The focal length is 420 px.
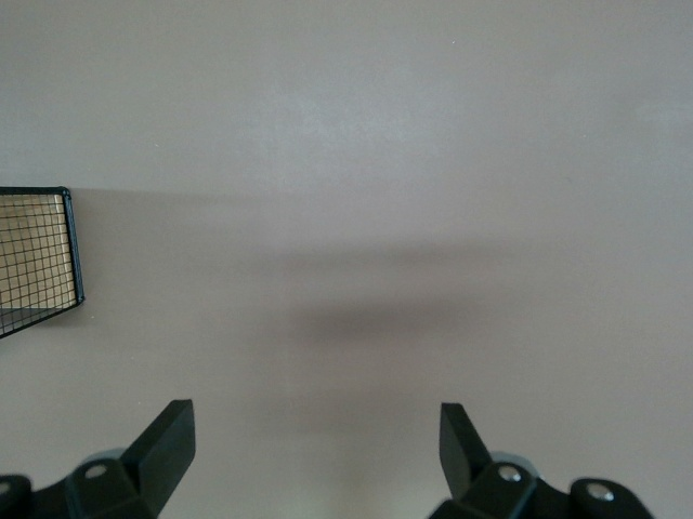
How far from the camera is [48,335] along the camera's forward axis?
0.583 metres

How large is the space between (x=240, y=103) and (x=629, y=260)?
0.543 meters

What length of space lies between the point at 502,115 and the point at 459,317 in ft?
0.872

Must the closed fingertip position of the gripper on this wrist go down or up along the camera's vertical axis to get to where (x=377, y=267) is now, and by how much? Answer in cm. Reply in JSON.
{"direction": "up", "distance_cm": 5.1}

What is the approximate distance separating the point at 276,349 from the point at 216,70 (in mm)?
371

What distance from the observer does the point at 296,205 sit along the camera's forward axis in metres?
0.545

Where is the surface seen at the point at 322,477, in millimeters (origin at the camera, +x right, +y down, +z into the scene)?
(-40, 318, 612)

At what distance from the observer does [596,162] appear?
0.527m

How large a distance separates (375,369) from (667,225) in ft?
1.402

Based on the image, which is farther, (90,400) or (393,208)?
(90,400)

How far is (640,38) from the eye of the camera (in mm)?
501

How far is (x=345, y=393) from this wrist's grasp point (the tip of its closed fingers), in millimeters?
442

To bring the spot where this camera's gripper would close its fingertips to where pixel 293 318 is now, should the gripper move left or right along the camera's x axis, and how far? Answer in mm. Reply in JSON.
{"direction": "left", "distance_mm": 64}

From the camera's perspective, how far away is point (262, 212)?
547 mm

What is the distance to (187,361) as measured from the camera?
585 mm

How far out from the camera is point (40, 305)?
52.4 centimetres

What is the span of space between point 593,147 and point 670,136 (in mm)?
95

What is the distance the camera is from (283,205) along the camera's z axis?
545 millimetres

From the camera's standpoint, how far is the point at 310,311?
56.9 cm

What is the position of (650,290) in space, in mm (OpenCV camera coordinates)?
(401, 39, 553)

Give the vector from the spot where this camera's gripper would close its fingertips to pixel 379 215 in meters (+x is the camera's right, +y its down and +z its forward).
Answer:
(0.050, -0.119, 0.381)

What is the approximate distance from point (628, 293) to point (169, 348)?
630mm

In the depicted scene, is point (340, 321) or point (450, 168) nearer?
point (450, 168)

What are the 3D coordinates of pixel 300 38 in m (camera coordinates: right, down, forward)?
(-0.060, -0.273, 0.510)
